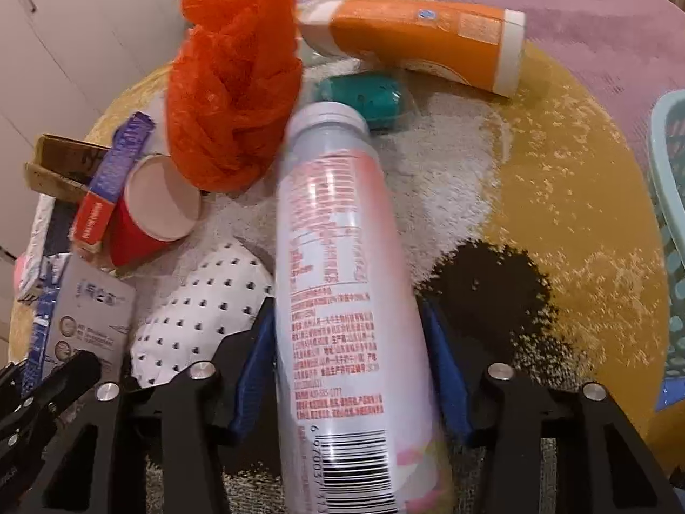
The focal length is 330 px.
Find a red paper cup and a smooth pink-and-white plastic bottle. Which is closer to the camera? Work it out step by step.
Red paper cup: pixel (149, 222), depth ~ 17.1 cm
Smooth pink-and-white plastic bottle: pixel (349, 308), depth ~ 9.7 cm
Depths: 9.7 < 17.1
Closer to the camera: smooth pink-and-white plastic bottle
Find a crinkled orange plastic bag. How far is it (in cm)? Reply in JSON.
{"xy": [235, 81], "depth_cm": 13.6}
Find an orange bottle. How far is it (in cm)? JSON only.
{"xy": [424, 38], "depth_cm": 15.0}
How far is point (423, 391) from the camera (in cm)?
8.5
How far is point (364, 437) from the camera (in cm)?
7.2
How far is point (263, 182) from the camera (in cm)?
19.2
